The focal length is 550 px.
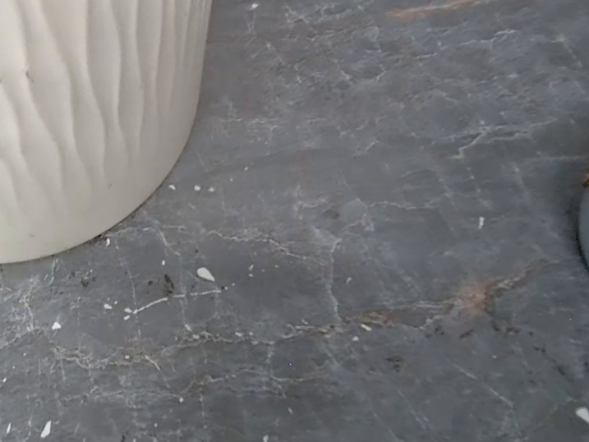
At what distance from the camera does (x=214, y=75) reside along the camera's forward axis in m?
0.332

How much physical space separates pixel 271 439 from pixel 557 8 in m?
0.290

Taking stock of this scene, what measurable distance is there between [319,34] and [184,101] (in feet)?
0.418

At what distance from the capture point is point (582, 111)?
0.354 metres

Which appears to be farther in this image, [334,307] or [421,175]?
[421,175]

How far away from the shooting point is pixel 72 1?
0.478 feet

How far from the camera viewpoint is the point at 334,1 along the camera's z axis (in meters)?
0.372

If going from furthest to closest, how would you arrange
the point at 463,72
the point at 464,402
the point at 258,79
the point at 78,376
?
the point at 463,72, the point at 258,79, the point at 464,402, the point at 78,376

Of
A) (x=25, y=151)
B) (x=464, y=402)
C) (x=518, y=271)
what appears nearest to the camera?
(x=25, y=151)

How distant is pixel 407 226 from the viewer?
1.003 feet

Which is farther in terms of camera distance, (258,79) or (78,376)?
(258,79)

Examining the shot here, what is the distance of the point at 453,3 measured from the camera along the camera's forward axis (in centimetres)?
38.1

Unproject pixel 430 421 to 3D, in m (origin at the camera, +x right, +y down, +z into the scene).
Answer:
(0.051, 0.078, 0.265)

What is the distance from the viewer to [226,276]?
0.907 ft

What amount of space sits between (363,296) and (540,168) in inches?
4.53

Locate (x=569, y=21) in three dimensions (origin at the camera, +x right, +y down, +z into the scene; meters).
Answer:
(0.145, -0.107, 0.384)

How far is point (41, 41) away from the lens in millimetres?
148

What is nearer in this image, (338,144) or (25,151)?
(25,151)

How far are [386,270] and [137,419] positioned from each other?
13.5 cm

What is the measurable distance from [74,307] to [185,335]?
5.6 centimetres

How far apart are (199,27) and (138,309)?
12.5 centimetres

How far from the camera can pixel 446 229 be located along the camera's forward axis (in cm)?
30.9

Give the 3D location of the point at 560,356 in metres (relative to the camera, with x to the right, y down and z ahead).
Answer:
(0.104, 0.054, 0.289)
